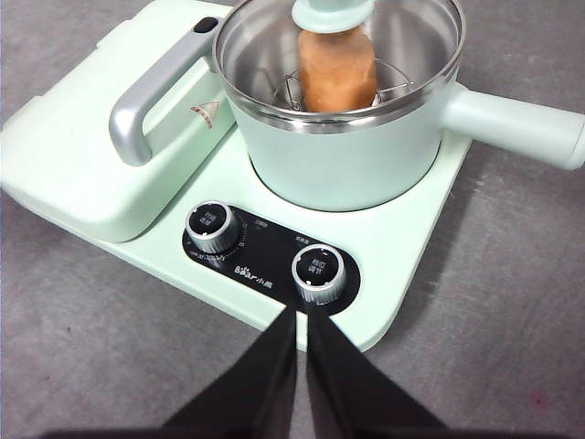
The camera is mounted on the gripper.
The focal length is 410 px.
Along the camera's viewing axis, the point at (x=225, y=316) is 32.5 centimeters out.
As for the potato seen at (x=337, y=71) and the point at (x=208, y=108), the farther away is the point at (x=208, y=108).
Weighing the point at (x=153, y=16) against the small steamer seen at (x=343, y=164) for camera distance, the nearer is the small steamer seen at (x=343, y=164).
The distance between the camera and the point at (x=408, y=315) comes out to 30.7 centimeters.
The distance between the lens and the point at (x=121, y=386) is 30.7 centimeters.
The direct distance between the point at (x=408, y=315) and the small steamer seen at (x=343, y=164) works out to 13.0 centimeters.
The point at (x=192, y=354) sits 31.2 centimeters from the camera.
